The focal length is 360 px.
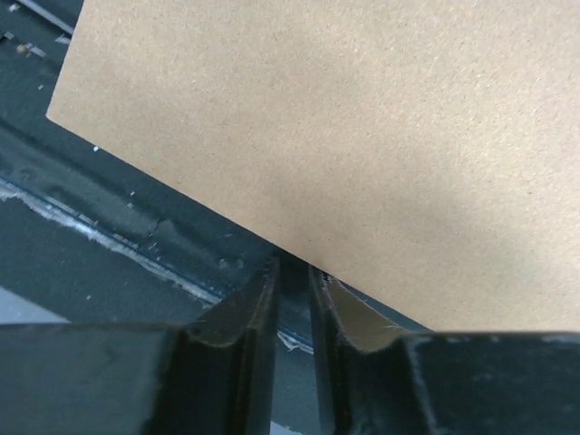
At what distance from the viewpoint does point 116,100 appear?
0.388 ft

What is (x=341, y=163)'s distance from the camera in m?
0.121

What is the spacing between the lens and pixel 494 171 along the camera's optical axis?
0.404 feet

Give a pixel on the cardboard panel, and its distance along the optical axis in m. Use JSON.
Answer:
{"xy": [344, 136], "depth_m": 0.118}

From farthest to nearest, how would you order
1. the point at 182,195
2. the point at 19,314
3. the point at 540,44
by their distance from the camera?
1. the point at 19,314
2. the point at 182,195
3. the point at 540,44

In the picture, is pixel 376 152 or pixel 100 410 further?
pixel 376 152

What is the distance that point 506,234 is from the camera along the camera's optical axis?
0.434 feet

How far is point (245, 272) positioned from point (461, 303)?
0.090m

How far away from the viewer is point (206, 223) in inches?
5.71

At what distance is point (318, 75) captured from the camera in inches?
4.41

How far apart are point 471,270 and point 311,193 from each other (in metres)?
0.070

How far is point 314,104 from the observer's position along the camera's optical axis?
11.5cm

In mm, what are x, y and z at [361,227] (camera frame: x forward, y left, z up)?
(130, -23, -1)

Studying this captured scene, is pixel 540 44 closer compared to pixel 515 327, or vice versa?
pixel 540 44

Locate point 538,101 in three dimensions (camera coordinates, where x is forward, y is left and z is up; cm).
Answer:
(11.4, -7.8, 3.9)

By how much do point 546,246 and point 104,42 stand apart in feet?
0.565

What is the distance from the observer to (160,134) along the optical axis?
122 millimetres

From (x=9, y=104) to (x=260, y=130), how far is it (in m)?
0.095
